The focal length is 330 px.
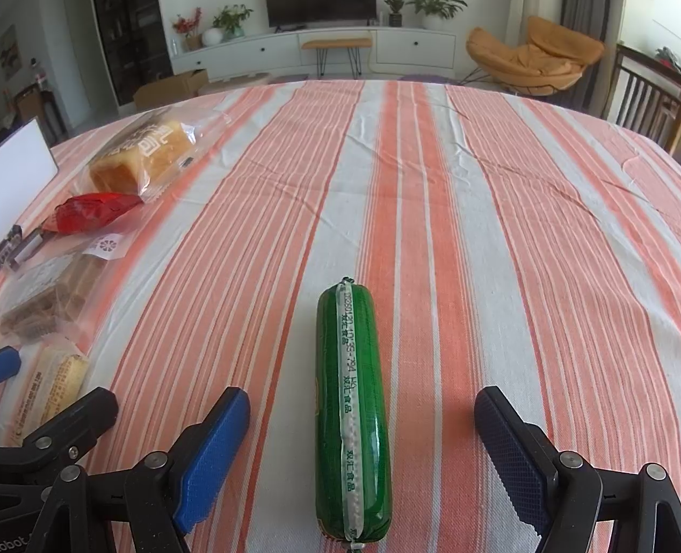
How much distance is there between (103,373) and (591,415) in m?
0.227

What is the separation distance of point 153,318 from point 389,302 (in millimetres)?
119

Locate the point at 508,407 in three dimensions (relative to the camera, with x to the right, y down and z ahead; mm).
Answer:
(53, 40, 88)

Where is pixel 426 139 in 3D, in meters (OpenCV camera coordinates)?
(0.071, -0.118, 0.259)

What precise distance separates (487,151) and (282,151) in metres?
0.170

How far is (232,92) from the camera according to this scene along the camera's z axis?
417mm

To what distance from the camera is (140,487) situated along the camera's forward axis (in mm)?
54

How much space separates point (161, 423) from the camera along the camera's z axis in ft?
0.371

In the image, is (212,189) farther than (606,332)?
Yes

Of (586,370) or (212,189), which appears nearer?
(586,370)

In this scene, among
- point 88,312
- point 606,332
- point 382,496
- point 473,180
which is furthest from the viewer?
point 473,180

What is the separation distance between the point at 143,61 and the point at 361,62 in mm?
2007

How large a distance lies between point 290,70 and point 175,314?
268.3cm

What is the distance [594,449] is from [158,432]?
0.589ft

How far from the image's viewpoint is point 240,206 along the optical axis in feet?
0.681

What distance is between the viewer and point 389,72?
7.129 feet

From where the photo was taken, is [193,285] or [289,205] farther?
[289,205]

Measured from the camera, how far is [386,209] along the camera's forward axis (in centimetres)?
19.4

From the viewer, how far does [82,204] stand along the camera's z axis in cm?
18.5

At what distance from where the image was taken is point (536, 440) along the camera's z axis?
0.070 meters

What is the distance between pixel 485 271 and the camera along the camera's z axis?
0.157m

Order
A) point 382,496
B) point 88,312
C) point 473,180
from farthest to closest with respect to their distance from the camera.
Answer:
point 473,180 > point 88,312 > point 382,496

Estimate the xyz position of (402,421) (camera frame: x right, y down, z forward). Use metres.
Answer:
(0.022, 0.053, 0.111)
